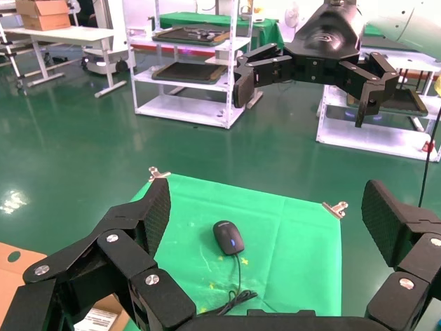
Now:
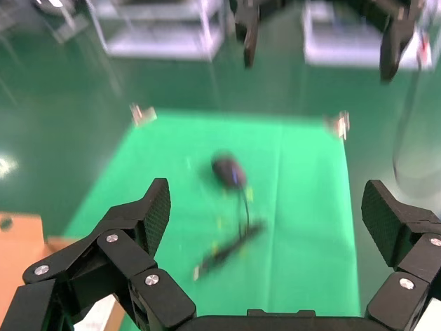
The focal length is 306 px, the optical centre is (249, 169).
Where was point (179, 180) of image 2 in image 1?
[180, 238]
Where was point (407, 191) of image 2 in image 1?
hidden
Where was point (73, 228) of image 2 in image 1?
hidden
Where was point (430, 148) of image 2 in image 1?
hidden
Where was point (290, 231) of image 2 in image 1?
[279, 304]
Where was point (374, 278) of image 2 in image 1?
out of view
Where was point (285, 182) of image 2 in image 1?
[280, 254]
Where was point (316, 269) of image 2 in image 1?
out of view
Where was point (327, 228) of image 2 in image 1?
[316, 306]
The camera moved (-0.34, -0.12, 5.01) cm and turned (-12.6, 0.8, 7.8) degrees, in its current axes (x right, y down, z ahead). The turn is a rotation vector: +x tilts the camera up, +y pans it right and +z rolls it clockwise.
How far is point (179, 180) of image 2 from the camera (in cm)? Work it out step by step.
Same point in image 1: (180, 238)
Lens distortion: small
With the camera's turn undone = (180, 238) rotated by (12.6, -0.8, -7.8) degrees = (183, 179)
Parallax in x = 183 − 179 = 4 px, too small to triangulate
Depth by eye ≈ 67.4 cm
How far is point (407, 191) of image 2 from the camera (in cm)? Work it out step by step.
Same point in image 1: hidden, so can't triangulate
Depth by eye ≈ 63.3 cm
